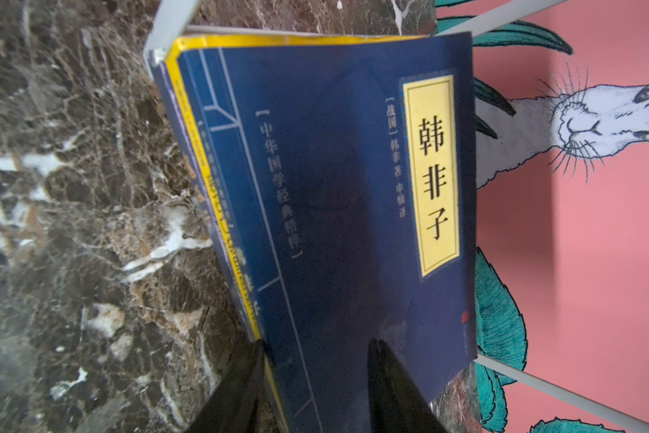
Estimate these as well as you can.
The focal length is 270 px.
Input: Identify whether the end effector should move up or down in the wrist image to point at the yellow label at (429,94).
Output: up
Input: How far away is the navy book from the hand's fingertips? Don't use digits.
Output: eight centimetres
Input: Left or right of the gripper: the yellow label at (429,94)?
Output: right
